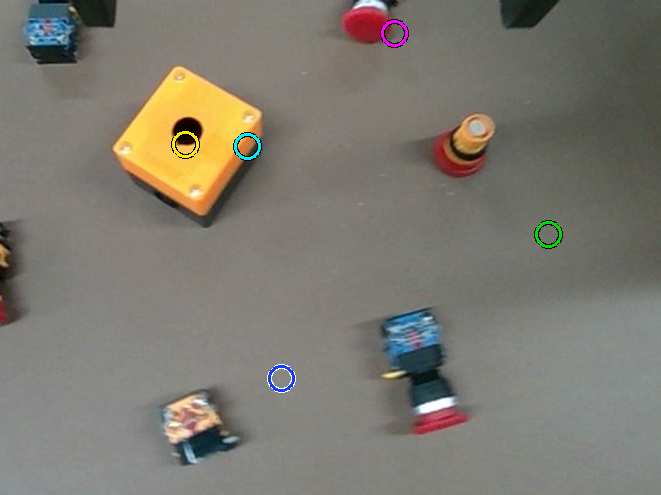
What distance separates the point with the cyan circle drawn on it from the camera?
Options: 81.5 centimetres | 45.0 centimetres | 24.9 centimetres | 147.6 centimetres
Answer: 45.0 centimetres
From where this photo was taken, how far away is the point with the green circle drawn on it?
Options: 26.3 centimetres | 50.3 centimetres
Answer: 50.3 centimetres
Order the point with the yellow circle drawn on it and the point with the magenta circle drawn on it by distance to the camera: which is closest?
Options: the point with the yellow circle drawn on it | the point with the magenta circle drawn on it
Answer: the point with the yellow circle drawn on it
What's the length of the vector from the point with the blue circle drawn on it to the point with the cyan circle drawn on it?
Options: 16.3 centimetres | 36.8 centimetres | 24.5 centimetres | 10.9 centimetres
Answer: 16.3 centimetres
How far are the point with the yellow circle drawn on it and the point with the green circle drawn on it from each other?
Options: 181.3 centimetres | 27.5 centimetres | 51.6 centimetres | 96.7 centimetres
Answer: 27.5 centimetres
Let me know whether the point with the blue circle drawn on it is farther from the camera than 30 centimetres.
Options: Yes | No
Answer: Yes
